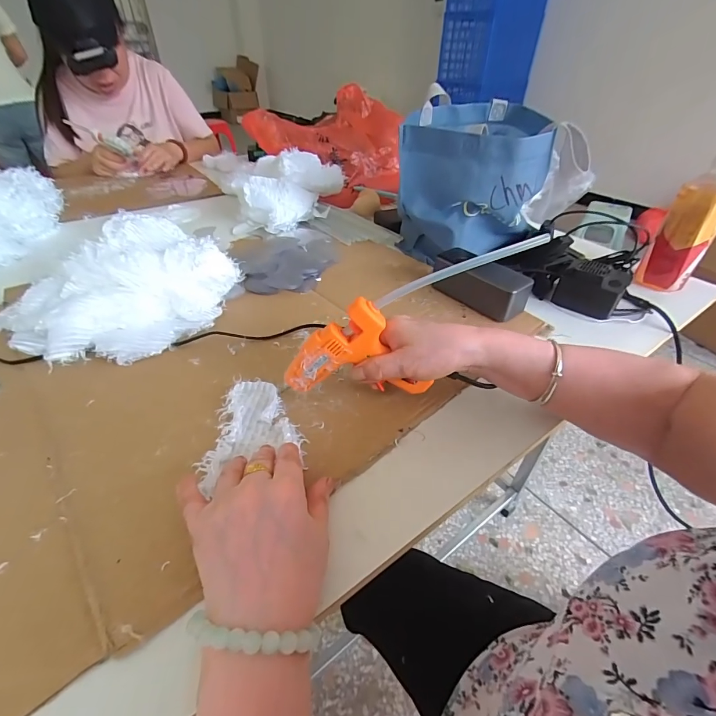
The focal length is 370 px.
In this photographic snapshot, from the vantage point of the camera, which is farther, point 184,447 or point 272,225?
point 272,225

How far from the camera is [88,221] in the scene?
78.5 centimetres

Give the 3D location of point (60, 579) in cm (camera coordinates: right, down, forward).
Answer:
(-20.4, 15.2, 25.6)

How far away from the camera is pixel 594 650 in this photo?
7.68 inches

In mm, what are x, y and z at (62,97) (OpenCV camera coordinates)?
(-870, -765, 1100)

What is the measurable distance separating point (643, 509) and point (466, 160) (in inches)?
48.31

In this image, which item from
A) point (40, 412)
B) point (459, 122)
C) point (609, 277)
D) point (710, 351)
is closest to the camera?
point (40, 412)

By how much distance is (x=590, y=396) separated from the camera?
0.33 m

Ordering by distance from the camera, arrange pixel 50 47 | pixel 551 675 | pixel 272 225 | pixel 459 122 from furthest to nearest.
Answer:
pixel 50 47, pixel 272 225, pixel 459 122, pixel 551 675

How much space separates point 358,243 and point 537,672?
0.62m

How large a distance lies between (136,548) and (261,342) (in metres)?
0.25

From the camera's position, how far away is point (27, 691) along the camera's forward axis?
0.706ft

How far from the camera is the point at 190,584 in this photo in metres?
0.26

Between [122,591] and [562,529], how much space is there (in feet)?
3.92

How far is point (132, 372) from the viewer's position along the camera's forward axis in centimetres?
41.5

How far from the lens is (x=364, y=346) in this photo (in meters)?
0.34

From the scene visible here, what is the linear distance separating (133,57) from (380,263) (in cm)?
110.0

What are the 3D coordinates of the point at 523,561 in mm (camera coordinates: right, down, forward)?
(459, 562, 1033)

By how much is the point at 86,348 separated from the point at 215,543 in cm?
31.0

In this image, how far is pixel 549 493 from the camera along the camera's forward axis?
119.3 centimetres

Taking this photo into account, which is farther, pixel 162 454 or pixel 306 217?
pixel 306 217

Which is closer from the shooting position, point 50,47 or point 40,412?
point 40,412

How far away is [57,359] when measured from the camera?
400 mm
